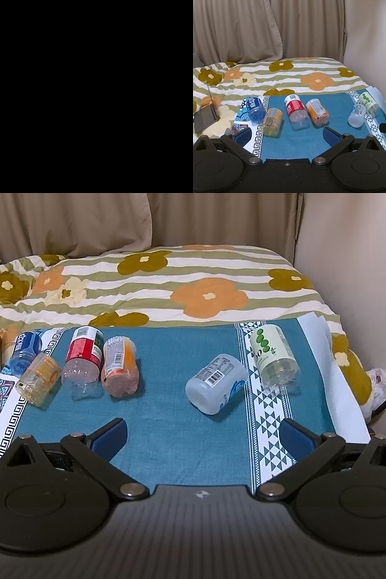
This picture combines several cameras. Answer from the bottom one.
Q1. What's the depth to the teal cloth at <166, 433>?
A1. 32.1 cm

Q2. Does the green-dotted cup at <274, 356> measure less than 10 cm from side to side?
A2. yes

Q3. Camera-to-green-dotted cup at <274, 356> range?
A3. 33.5 cm

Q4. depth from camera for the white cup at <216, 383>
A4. 30.6 cm

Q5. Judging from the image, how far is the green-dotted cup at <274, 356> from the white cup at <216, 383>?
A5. 9.9 cm

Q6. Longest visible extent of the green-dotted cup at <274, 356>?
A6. 11.3 cm

